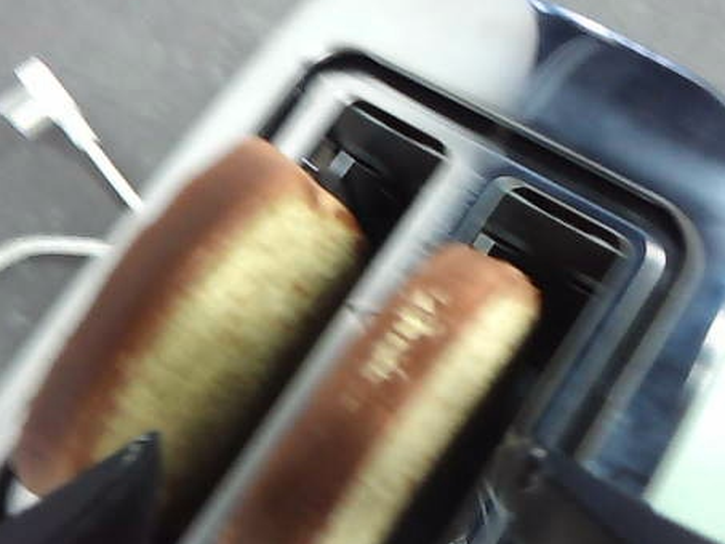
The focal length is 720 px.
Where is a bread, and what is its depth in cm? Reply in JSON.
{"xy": [317, 511], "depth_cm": 13.9}
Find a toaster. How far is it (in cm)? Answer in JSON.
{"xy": [468, 111], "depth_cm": 20.8}
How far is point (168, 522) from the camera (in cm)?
19.0
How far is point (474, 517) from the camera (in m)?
0.178
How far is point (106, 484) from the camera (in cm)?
10.8
